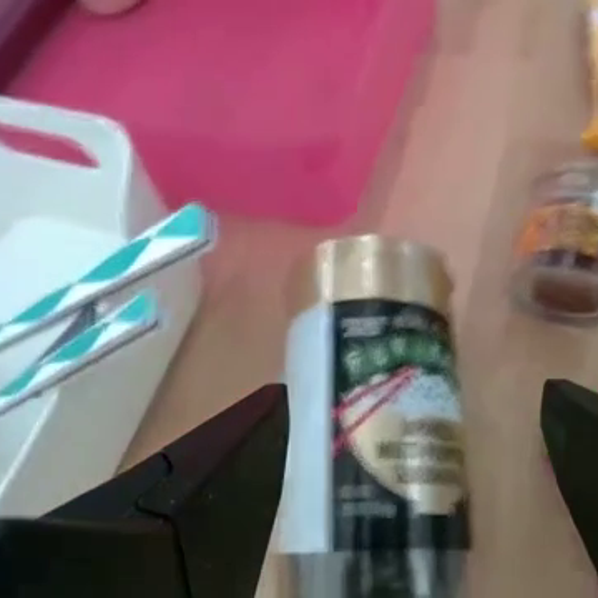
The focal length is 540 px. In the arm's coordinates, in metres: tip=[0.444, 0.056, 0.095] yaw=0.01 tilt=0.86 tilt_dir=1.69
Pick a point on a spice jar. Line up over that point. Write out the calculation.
Spice jar: at (387, 374)
Where the gripper would land: (418, 447)
Gap right in the picture ≈ -0.008 m
Gap up in the picture ≈ 0.021 m
Picture right, in the arm's axes = (cos(yaw), sin(yaw)) = (cos(0.01), sin(0.01)) = (1.000, 0.010)
Picture up, in the arm's axes = (-sin(yaw), cos(yaw)) = (-0.010, 1.000)
Move = gap right × picture right + gap up × picture up = -0.008 × (1.000, 0.010) + 0.021 × (-0.010, 1.000) = (-0.008, 0.021) m
Goal = tip + move = (0.444, 0.056) + (-0.008, 0.021) = (0.436, 0.077) m
Length of the move = √((-0.008)² + 0.021²) = 0.022 m
Lined up before the move (within 0.02 m)? 0.022 ≥ 0.02, so no
